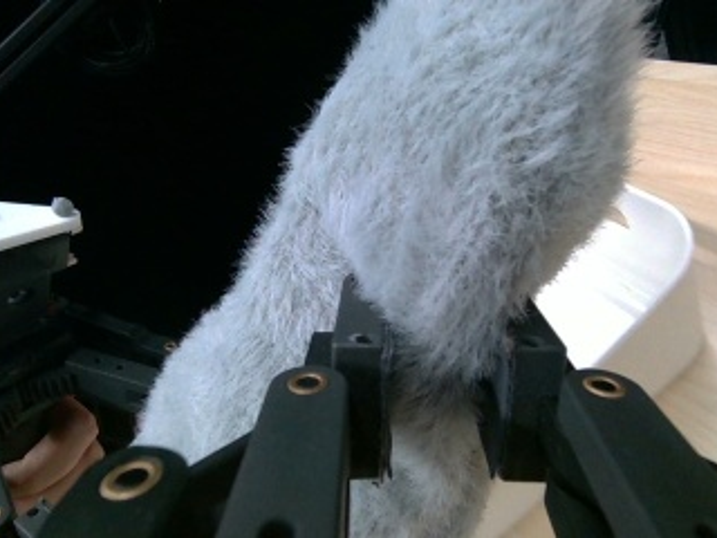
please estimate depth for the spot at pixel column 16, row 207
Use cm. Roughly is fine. 19 centimetres
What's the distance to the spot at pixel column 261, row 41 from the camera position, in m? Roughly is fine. 0.88 metres
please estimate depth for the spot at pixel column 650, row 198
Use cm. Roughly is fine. 24 centimetres
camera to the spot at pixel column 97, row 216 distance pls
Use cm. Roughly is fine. 93 centimetres
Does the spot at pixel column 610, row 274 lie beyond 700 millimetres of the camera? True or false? false
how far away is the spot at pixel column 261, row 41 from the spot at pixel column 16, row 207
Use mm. 795 millimetres
